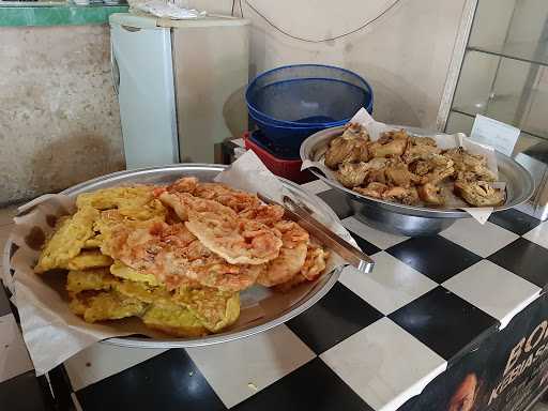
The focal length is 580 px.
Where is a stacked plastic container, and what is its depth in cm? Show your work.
Location: (300, 109)
Endpoints: (246, 145), (355, 74)
Size in the image = √((355 − 246)² + (145 − 74)²) = 130 px
Actual size ≈ 37.0 cm
Depth = focal length × actual size ÷ size in the image = 580 × 37.0 ÷ 130 = 165.1 cm
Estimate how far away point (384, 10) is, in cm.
167.0
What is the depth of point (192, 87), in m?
2.239
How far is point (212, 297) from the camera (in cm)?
85.3
